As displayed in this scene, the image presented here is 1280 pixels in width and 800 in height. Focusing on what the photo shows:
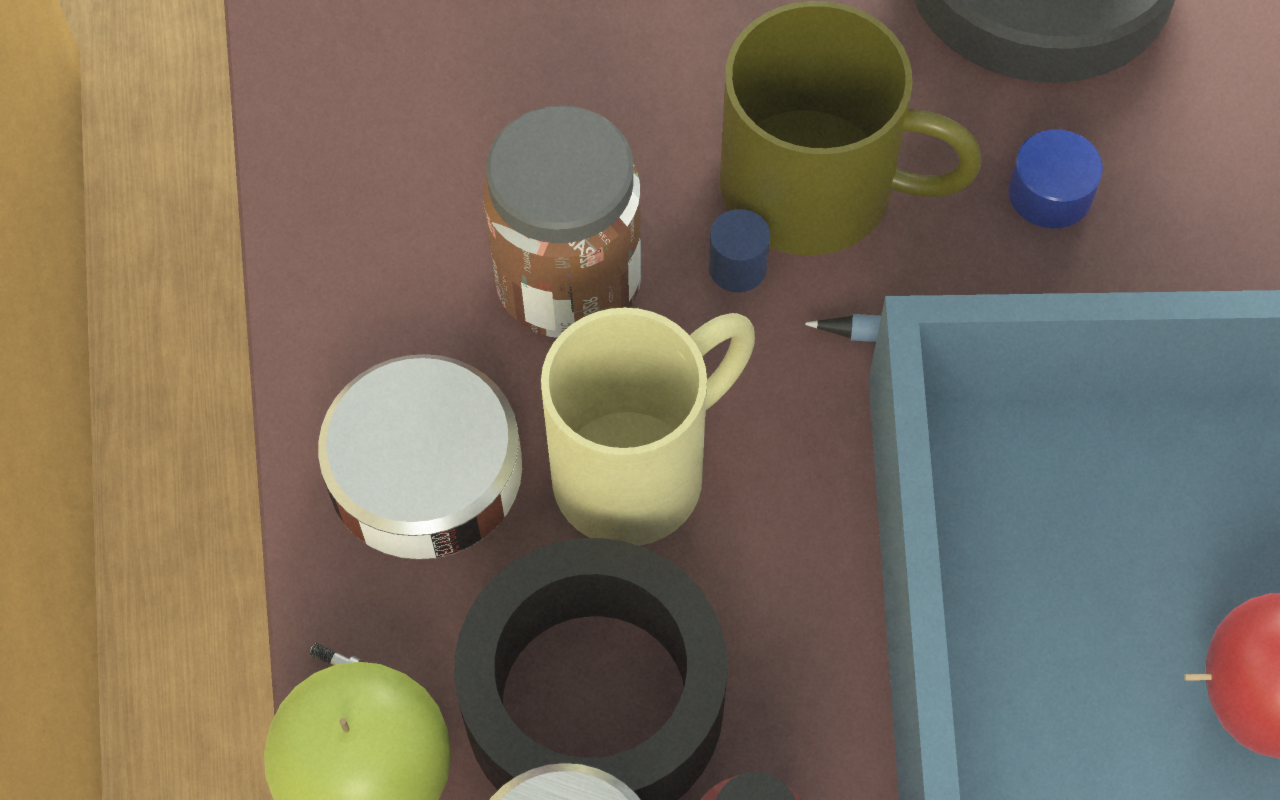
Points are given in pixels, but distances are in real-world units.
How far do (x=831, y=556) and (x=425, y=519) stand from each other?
174 mm

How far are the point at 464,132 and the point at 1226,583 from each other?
1.333ft

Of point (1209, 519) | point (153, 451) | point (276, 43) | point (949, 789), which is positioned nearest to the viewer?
point (949, 789)

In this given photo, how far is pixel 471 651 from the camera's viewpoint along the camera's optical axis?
0.79 m

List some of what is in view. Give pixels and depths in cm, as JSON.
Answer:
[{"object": "can", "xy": [421, 456], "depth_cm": 84.5}, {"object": "cylinder", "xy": [739, 250], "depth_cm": 89.7}]

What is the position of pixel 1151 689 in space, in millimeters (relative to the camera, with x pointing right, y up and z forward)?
(211, -120, 830)

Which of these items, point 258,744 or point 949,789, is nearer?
point 949,789

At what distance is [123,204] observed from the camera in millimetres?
1820

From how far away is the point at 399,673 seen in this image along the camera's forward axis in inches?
31.01

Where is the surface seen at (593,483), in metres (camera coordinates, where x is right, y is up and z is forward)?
(-0.019, -0.034, 0.811)

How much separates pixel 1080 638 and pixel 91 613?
1007 mm

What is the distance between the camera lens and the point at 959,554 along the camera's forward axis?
0.86 metres

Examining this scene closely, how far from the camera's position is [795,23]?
899 mm

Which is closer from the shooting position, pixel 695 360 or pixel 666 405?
pixel 695 360

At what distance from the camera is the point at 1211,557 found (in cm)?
85.6

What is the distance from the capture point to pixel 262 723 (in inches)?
62.97

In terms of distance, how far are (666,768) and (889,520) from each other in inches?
5.65

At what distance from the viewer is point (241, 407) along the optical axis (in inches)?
67.97
